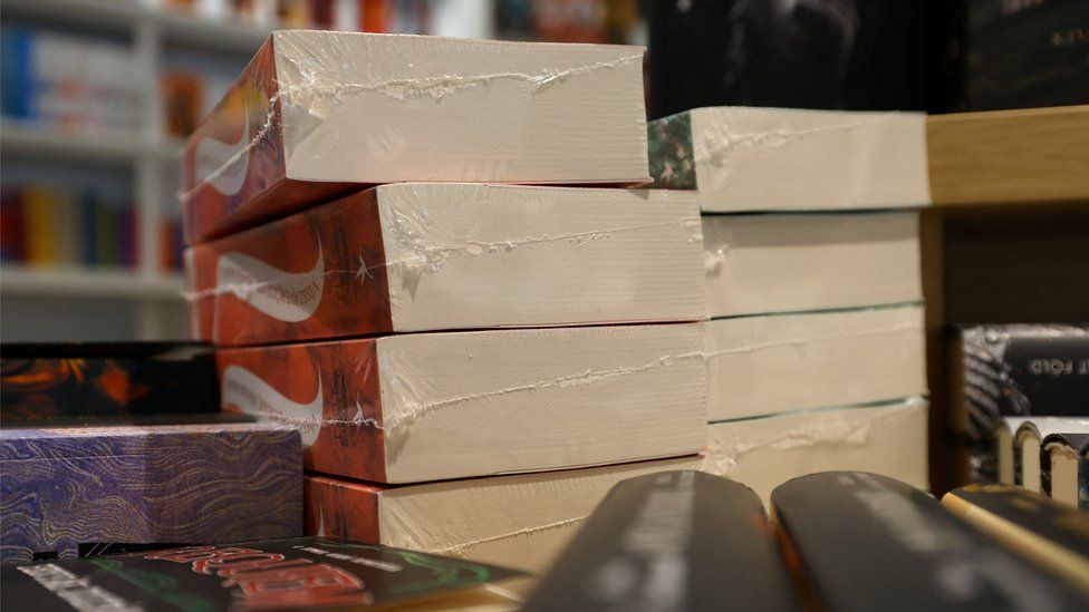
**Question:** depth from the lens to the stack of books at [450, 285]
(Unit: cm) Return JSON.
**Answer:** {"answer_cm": 43.9}

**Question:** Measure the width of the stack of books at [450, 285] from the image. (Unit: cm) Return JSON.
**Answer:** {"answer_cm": 14.6}

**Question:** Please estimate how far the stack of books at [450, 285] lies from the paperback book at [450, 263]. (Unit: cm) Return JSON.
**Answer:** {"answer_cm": 0.7}

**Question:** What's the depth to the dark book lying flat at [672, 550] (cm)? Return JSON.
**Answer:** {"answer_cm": 32.8}

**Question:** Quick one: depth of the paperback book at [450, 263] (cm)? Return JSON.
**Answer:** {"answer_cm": 44.0}

